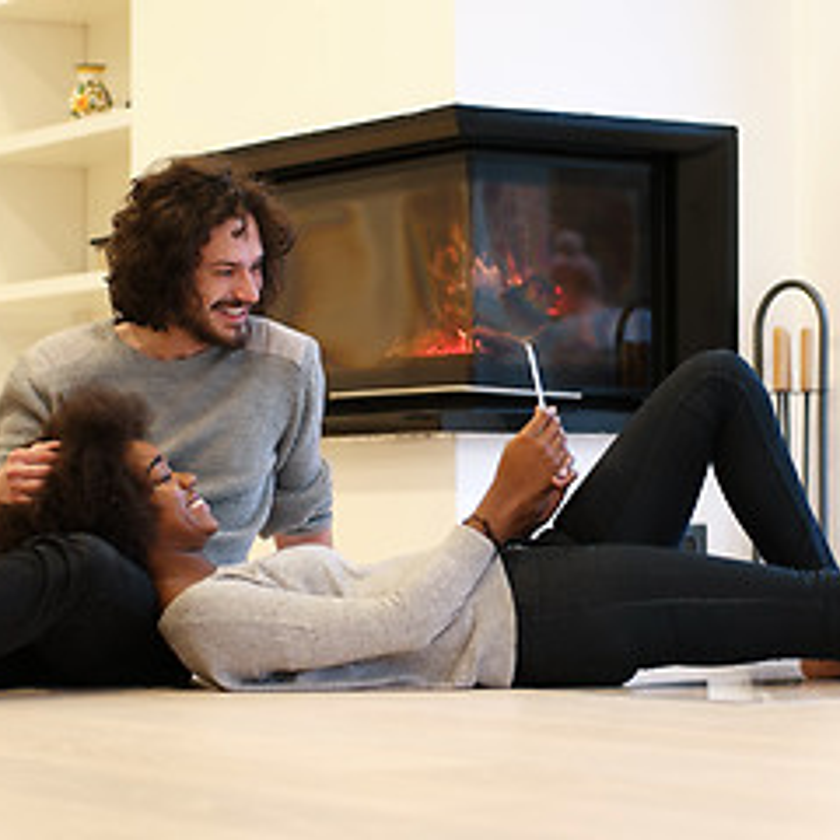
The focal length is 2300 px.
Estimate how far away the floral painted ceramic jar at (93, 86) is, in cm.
646.9
